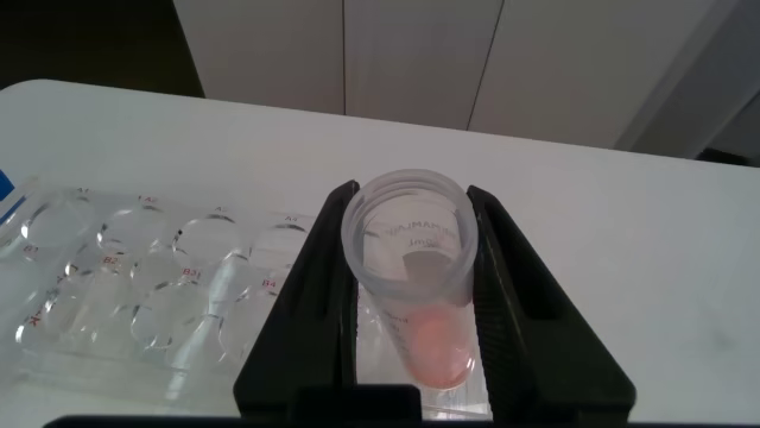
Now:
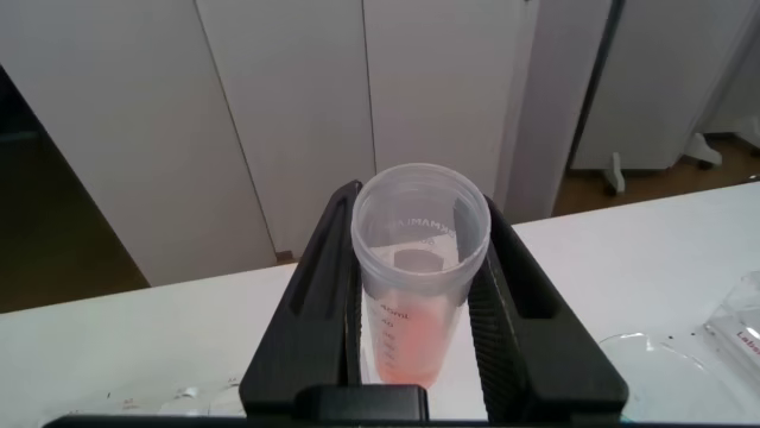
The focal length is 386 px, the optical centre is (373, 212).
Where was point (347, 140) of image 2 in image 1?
[464, 29]
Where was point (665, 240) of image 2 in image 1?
out of view
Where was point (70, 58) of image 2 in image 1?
out of view
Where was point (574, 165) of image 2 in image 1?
[715, 143]
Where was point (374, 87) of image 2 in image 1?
out of view
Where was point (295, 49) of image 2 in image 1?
out of view
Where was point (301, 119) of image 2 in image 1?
out of view
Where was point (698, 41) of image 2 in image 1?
out of view
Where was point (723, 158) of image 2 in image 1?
out of view
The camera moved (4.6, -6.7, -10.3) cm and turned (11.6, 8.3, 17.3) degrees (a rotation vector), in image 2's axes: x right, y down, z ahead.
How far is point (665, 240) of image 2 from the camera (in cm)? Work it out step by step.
In image 1: out of view, so can't triangulate
Depth by eye: about 43.9 cm
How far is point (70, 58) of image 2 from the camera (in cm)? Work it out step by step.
In image 1: out of view, so can't triangulate
Depth by eye: about 77.9 cm
